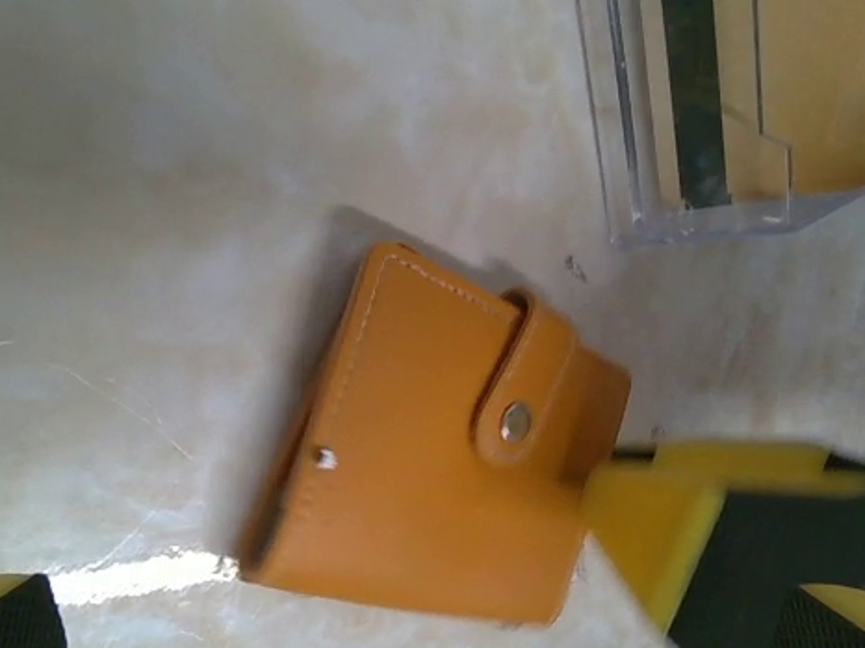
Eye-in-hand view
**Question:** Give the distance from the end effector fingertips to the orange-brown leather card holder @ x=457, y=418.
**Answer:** ~7.5 centimetres

